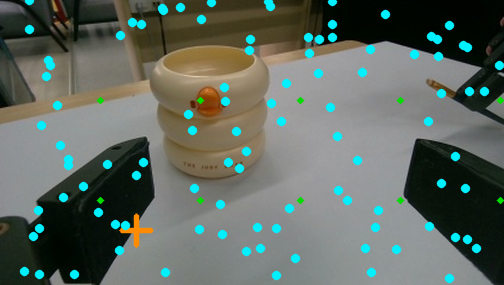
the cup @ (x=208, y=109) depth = 7 inches.
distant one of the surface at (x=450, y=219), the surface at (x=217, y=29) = The surface at (x=217, y=29).
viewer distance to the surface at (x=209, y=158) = 9 inches.
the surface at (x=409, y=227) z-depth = 8 inches.
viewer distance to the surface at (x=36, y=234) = 2 inches.
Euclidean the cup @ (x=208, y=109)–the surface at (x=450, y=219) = 6 inches.
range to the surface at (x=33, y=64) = 93 inches.
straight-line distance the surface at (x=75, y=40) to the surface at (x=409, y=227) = 148 inches.
